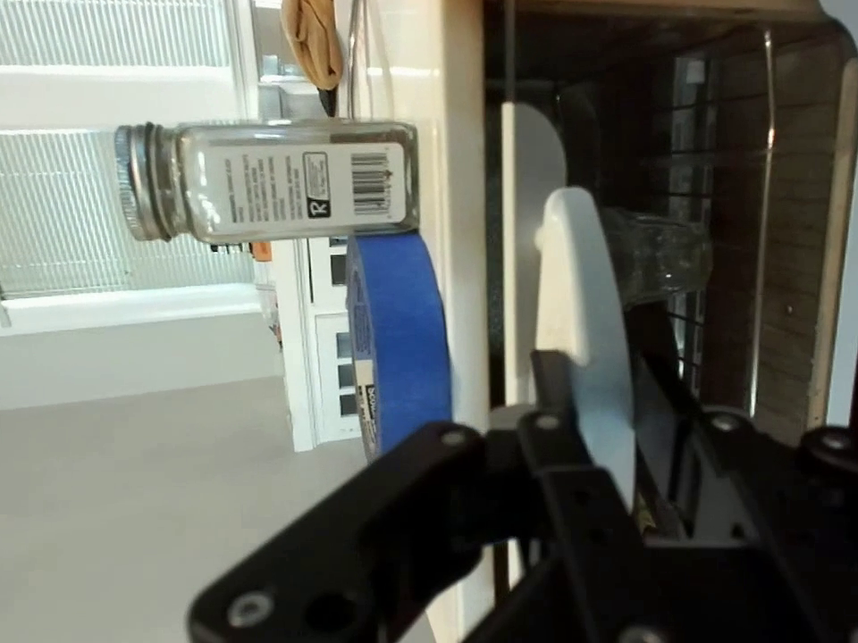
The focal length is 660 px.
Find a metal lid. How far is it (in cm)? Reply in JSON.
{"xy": [132, 135], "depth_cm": 22.6}
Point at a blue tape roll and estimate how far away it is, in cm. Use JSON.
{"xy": [402, 371], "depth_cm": 23.2}
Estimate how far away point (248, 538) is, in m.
1.880
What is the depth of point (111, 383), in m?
2.314
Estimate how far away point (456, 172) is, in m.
0.220
